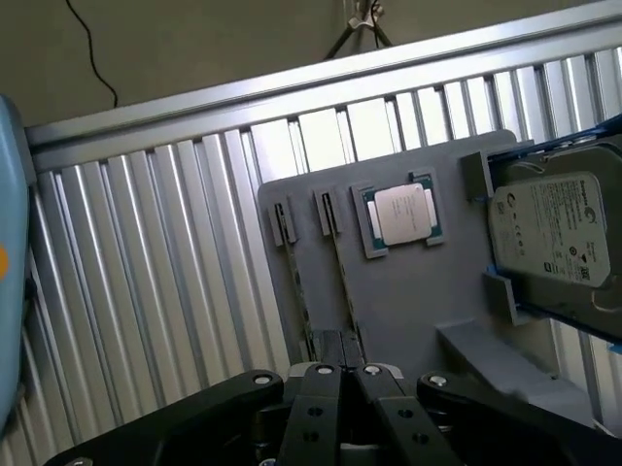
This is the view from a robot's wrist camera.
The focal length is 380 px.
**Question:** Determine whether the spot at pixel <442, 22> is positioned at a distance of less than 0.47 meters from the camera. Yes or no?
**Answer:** no

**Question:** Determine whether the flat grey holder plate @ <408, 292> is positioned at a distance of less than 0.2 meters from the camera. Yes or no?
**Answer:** no

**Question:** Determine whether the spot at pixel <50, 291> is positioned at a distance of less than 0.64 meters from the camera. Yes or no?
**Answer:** yes

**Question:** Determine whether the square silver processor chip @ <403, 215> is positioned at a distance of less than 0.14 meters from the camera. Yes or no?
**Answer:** no

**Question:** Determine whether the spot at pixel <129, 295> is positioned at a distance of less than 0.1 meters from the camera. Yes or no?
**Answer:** no

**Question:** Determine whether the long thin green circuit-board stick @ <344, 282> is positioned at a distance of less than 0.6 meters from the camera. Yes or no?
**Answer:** yes

